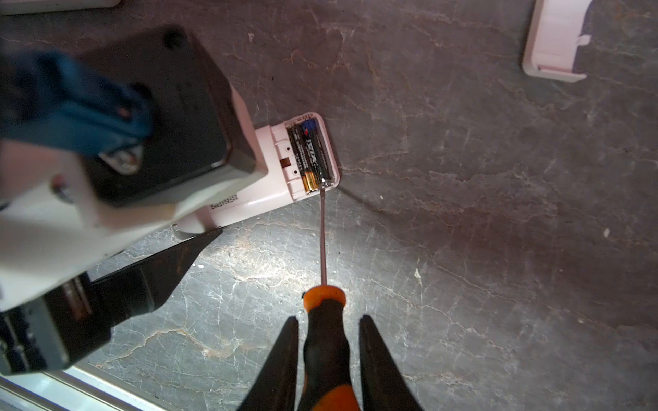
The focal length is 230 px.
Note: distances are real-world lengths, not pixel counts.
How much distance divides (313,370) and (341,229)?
11.6 cm

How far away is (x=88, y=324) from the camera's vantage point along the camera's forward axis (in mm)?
86

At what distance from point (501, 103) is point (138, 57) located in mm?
207

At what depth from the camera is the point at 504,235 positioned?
17.4 cm

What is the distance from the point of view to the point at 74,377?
201mm

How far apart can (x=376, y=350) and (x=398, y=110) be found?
0.490ft

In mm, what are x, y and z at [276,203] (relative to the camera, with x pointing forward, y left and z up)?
(164, 35, -3)

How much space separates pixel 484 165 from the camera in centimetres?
17.1

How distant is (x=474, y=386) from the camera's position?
185 mm

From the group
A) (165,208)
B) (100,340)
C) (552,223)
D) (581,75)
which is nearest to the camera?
(165,208)

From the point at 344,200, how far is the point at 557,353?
0.655 feet

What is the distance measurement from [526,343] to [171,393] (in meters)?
0.293

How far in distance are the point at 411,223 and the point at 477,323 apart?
90 millimetres

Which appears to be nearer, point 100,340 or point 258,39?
point 100,340

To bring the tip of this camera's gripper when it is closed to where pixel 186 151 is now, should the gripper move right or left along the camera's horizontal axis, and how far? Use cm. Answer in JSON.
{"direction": "left", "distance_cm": 3.0}

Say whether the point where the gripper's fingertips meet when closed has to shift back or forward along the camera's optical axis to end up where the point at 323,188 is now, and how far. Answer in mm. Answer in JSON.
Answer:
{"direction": "forward", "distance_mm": 75}

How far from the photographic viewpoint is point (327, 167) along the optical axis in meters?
0.168

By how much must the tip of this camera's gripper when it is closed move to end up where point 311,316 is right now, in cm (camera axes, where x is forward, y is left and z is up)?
(0.1, 0.5, 0.6)

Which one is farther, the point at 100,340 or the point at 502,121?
the point at 502,121

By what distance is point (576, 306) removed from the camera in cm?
17.6

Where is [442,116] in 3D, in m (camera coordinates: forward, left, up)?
(0.169, -0.086, 0.057)

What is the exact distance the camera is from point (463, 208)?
174 millimetres

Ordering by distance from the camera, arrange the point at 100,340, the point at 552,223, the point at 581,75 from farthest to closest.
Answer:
the point at 552,223, the point at 581,75, the point at 100,340

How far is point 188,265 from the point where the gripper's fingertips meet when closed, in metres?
0.089

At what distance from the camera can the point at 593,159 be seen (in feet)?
0.547

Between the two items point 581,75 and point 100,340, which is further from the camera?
point 581,75

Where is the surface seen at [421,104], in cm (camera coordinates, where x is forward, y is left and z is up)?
(16.9, -7.0, 6.5)
